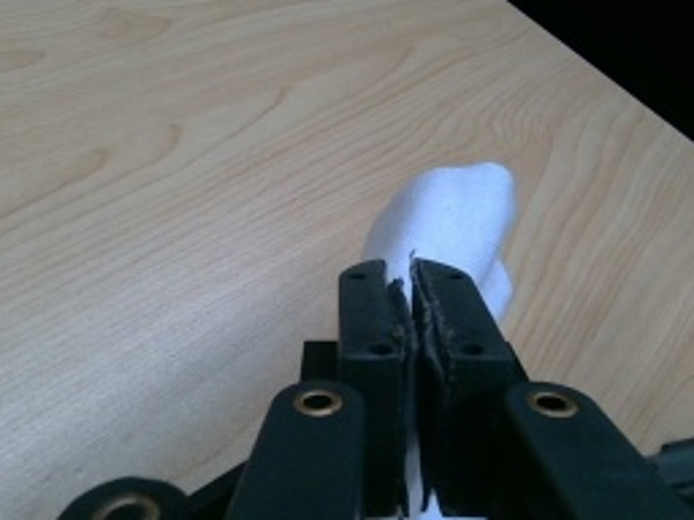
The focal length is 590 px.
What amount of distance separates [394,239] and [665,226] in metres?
0.264

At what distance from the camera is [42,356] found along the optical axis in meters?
0.162

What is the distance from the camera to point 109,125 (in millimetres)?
226

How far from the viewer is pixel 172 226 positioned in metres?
0.207

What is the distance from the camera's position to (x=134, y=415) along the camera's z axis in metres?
0.161

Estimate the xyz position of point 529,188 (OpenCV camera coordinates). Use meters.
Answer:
(0.096, -0.038, 0.311)

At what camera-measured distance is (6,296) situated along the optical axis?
0.169 m

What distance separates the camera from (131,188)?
0.211m

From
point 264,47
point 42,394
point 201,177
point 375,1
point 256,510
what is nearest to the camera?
point 256,510

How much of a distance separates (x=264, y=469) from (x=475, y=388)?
0.031 metres

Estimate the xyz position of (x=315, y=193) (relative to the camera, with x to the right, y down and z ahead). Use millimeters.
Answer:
(-13, -28, 246)

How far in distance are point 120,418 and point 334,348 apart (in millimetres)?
97

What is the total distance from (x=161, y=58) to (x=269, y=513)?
0.251 meters

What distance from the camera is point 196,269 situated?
199 millimetres

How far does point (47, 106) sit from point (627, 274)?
10.69 inches

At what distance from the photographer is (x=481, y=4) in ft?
1.479

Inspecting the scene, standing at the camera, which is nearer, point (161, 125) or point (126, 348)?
point (126, 348)

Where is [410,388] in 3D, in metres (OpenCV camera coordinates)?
(0.009, 0.018, 0.084)

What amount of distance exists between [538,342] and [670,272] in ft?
0.399

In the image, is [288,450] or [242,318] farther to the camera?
[242,318]

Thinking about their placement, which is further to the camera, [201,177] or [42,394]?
[201,177]

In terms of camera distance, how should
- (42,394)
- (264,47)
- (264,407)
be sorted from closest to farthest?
(42,394) < (264,407) < (264,47)

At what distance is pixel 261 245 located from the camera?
0.217 metres
